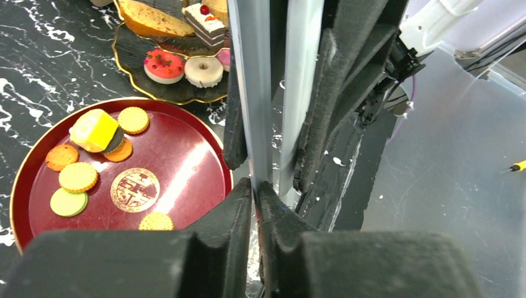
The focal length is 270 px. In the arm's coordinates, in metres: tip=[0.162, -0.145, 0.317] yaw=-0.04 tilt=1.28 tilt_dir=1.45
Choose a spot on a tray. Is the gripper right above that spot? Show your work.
Tray: pixel (176, 158)
Spot straight below the gripper: (253, 183)
Gap right in the picture ≈ -0.061 m
Gap up in the picture ≈ 0.119 m
Picture right, in the arm's axes = (cos(yaw), sin(yaw)) = (cos(-0.04), sin(-0.04)) = (0.999, -0.040)
Picture up, in the arm's axes = (-sin(yaw), cos(yaw)) = (0.040, 0.999)
Move = gap right · picture right + gap up · picture up = -0.061 · (0.999, -0.040) + 0.119 · (0.040, 0.999) = (-0.056, 0.121) m
New position = tip + move = (0.162, -0.145) + (-0.056, 0.121) = (0.106, -0.024) m
Distance to move = √((-0.056)² + 0.121²) = 0.133 m
Lined up (within 0.02 m)? 0.133 ≥ 0.02, so no
